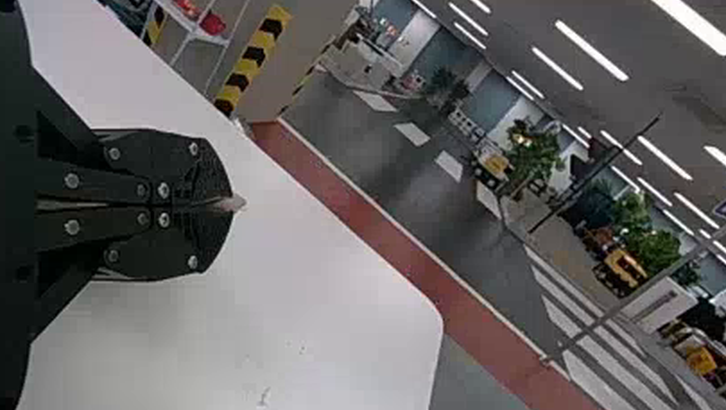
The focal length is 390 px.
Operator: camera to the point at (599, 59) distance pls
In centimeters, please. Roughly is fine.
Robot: About 533 cm.
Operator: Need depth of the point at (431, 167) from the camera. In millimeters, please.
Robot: About 6085 mm.
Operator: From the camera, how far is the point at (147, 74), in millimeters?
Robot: About 546 mm.
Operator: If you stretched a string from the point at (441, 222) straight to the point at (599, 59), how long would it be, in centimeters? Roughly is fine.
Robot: About 351 cm.
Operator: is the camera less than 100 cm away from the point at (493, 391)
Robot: No.
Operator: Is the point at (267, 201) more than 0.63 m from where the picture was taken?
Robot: No.
